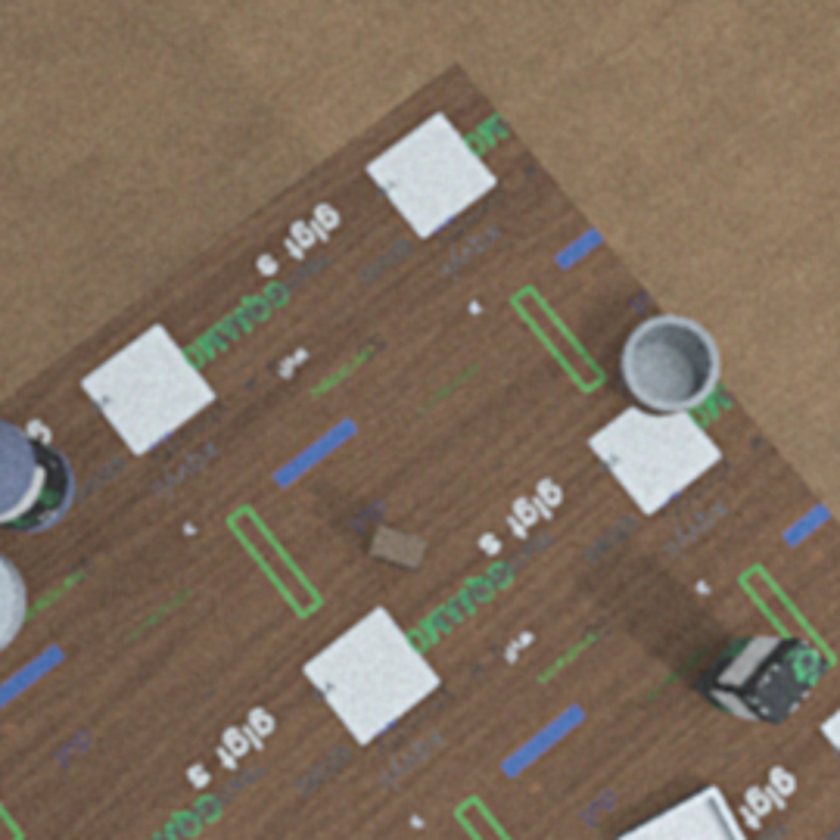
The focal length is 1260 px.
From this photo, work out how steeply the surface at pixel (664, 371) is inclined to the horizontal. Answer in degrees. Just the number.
0
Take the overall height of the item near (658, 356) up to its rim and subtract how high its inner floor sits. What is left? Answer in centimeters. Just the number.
3.7
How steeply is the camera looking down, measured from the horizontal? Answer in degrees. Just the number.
80
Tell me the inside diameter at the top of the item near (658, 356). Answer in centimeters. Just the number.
4.6
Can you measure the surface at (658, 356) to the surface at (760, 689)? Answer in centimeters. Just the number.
23.1
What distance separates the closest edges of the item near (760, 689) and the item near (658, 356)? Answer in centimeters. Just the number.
13.4
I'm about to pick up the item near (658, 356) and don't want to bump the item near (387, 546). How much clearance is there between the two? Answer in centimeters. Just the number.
14.6
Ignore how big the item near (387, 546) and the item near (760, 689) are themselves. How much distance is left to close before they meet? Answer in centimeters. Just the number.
17.2
